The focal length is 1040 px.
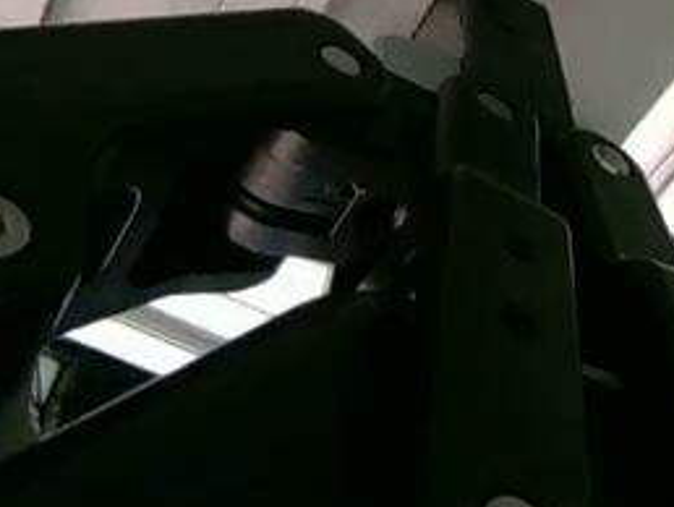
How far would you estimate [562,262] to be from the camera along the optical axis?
98 mm

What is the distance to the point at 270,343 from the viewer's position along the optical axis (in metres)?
0.084

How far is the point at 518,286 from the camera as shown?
0.301 feet

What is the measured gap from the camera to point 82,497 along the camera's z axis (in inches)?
2.65

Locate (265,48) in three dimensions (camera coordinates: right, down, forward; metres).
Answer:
(-0.008, -0.022, 0.112)

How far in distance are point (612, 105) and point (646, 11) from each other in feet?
0.075

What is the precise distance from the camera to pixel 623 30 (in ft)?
0.665

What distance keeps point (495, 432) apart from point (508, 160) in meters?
0.045

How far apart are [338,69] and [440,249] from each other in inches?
1.25

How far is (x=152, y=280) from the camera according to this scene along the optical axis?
110 mm

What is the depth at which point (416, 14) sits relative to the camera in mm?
205

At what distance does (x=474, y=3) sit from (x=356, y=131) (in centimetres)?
4.7

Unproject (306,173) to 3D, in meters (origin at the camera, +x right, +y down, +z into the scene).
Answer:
(-0.003, -0.009, 0.112)

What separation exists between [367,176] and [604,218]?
27 millimetres

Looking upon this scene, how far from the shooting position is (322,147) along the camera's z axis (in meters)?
0.110

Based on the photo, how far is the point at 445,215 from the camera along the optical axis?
0.096 meters

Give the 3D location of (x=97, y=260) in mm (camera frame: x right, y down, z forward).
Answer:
(-23, 0, 102)
